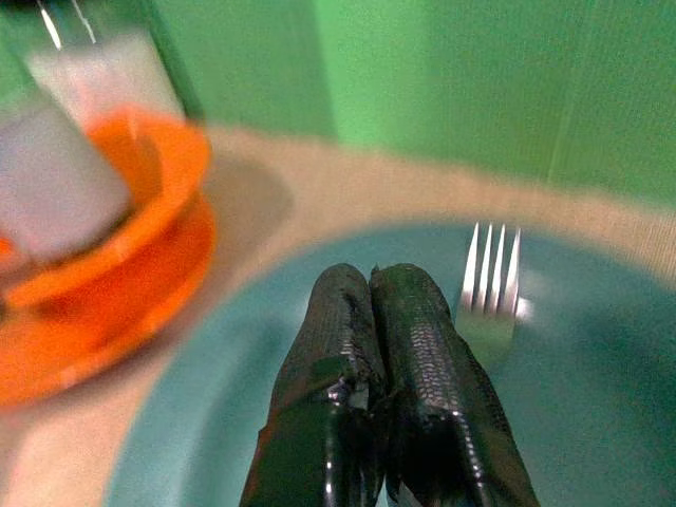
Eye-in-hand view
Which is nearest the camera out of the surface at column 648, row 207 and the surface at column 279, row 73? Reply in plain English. Comparing how far the surface at column 648, row 207 and the surface at column 279, row 73 are from the camera, the nearer is the surface at column 648, row 207.
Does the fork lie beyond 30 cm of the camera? no
